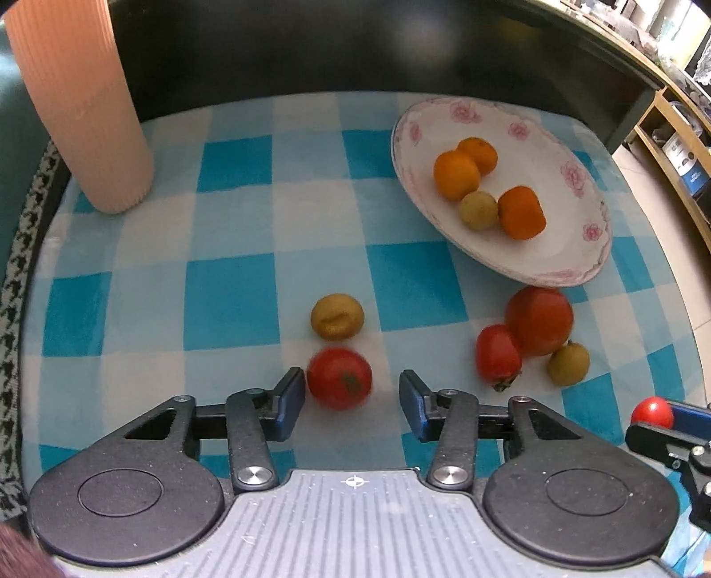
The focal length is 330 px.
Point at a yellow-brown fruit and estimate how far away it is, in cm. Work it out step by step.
Location: (337, 317)
Endpoints: (310, 317), (364, 317)
Apparent size = 364 - 310 = 54 px
Real size ≈ 2.8 cm
Depth = focal length · real size / apparent size = 330 · 2.8 / 54 = 17.1 cm
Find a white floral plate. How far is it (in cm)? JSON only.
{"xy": [578, 249], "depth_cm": 20.7}
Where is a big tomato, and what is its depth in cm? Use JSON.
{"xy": [540, 320], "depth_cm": 16.5}
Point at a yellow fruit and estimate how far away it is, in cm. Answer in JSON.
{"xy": [569, 363], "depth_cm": 16.8}
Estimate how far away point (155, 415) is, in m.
0.082
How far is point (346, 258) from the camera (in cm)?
20.1
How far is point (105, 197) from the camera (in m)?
0.173
